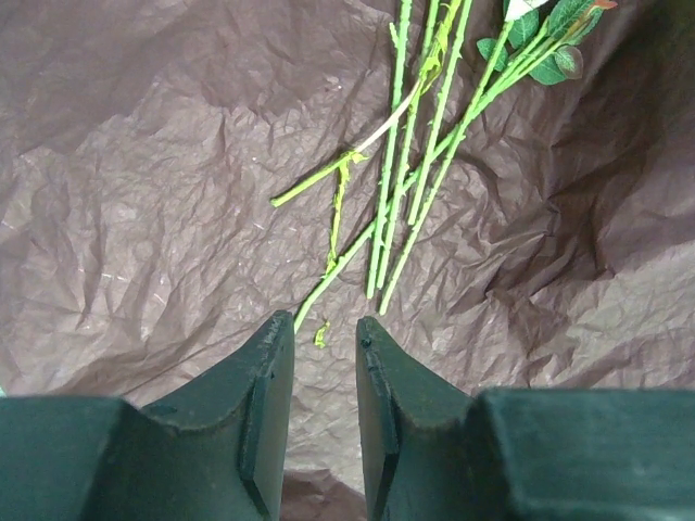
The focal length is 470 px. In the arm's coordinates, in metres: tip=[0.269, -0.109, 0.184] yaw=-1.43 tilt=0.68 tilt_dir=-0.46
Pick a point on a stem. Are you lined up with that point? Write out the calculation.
Stem: pixel (507, 26)
Spot straight below the gripper: (215, 216)
Gap right in the image ≈ 0.198 m
Gap up in the image ≈ 0.116 m
Image right, in the arm's axes = (cos(yaw), sin(yaw)) = (cos(-1.43), sin(-1.43)) = (0.140, -0.990)
Image up, in the arm's axes = (-sin(yaw), cos(yaw)) = (0.990, 0.140)
Move = gap right · image right + gap up · image up = 0.198 · (0.140, -0.990) + 0.116 · (0.990, 0.140) = (0.143, -0.180) m
Target = tip + move = (0.269, -0.109) + (0.143, -0.180) = (0.412, -0.289) m
Distance to move = √(0.143² + (-0.180)²) = 0.230 m
Lined up (within 0.02 m)? 0.230 ≥ 0.02, so no
